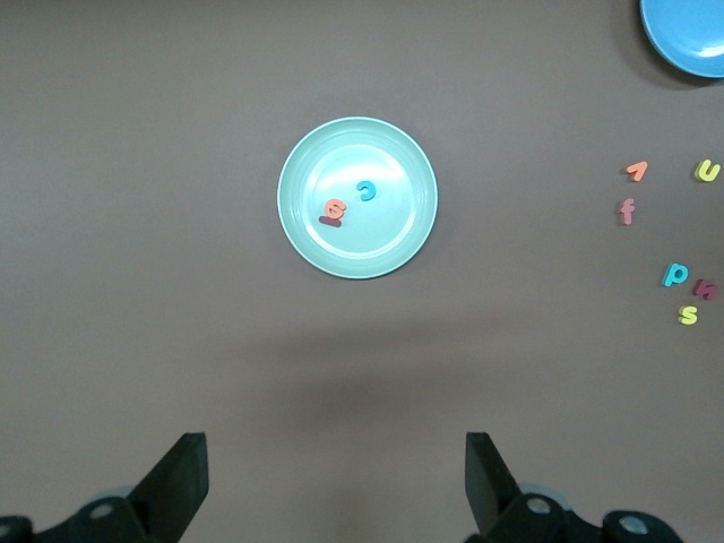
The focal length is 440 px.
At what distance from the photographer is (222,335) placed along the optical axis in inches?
23.12

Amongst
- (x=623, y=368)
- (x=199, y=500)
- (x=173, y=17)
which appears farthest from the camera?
(x=623, y=368)

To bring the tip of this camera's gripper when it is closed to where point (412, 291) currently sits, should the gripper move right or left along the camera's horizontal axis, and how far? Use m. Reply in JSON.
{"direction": "right", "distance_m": 0.072}

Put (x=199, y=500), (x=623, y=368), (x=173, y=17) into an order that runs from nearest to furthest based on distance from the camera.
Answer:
(x=199, y=500)
(x=173, y=17)
(x=623, y=368)

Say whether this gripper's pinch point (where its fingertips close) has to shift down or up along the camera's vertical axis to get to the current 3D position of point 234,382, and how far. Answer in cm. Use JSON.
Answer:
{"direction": "down", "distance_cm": 8.3}

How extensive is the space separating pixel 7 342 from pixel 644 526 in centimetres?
73.9

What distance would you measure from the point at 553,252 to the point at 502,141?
15.8 centimetres

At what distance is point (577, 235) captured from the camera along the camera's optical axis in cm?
57.0

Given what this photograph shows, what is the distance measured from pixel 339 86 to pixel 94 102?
0.314m

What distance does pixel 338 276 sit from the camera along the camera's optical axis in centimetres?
57.7

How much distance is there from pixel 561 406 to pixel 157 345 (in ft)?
1.822

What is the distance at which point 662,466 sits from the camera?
606 mm

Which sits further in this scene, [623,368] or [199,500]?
[623,368]

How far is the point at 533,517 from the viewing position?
0.100 meters

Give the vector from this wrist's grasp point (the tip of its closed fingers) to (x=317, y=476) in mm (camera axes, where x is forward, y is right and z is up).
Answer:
(445, -57, -218)

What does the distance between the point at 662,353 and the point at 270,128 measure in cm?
59.9

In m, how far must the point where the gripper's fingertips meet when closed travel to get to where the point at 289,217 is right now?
0.417

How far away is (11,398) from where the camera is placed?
599mm

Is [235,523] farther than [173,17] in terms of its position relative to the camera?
Yes

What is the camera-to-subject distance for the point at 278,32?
0.543 metres

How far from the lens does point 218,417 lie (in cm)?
60.1

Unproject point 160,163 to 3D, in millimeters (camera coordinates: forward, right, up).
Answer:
(562, -265, 146)

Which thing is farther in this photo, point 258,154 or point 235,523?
point 235,523

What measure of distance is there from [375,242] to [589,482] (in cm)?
45.1

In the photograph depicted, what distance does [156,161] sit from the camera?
0.562 m

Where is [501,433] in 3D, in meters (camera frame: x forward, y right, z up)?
(0.601, 0.187, -0.217)

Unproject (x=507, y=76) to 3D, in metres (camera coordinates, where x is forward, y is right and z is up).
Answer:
(0.547, 0.178, 0.252)
